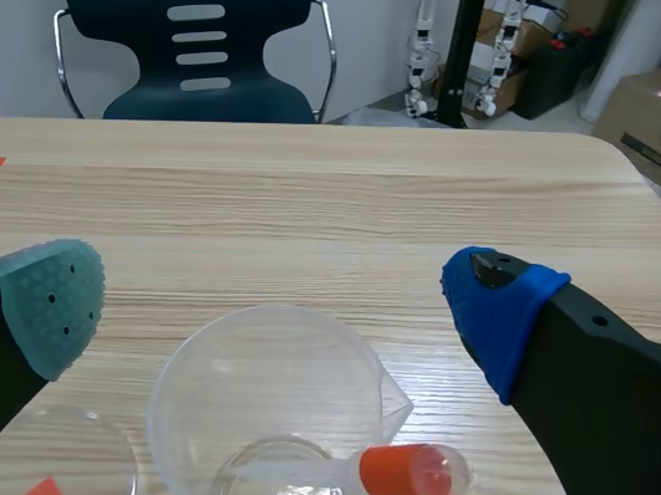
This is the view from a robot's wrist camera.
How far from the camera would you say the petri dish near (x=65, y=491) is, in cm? ~21.4 cm.
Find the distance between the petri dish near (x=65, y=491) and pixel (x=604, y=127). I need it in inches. ~82.2 in.
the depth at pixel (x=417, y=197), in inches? ~15.0 in.
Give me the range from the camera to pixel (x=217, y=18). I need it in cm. ~98.5 cm.
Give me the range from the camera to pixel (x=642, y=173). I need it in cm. ~176.2 cm.
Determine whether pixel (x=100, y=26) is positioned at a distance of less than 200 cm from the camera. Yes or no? Yes.
